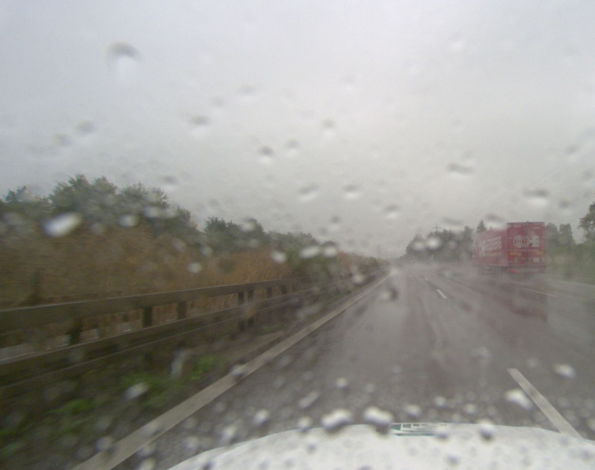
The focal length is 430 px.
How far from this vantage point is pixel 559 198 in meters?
24.8

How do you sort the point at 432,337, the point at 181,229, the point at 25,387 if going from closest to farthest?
the point at 25,387, the point at 432,337, the point at 181,229

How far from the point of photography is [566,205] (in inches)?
969

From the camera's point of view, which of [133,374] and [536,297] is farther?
[536,297]

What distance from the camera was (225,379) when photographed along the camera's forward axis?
619cm

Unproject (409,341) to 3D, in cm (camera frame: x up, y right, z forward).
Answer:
(-198, 212, 780)

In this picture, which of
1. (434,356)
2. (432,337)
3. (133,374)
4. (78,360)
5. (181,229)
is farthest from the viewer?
(181,229)

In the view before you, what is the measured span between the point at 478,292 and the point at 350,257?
885 cm

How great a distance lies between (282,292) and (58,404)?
29.1 ft

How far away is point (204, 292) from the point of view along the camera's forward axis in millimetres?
8082

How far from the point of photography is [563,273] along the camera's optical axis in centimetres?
2454

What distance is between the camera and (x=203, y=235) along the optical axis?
76.9m

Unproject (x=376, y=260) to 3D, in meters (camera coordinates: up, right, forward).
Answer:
(-2.62, 8.50, 44.84)

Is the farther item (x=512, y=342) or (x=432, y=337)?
(x=512, y=342)

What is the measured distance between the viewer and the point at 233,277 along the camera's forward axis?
33.3 ft

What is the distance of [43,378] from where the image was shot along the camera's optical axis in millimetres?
4527

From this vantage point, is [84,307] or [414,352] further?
[414,352]

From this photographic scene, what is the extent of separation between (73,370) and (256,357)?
3063 millimetres

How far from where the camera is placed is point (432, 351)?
6.92 meters

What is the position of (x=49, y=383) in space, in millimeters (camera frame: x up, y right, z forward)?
(-1388, -2202, 4681)

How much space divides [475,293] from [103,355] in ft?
83.1

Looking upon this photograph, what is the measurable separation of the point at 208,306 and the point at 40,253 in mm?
3632

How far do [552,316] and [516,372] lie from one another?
24.0 m
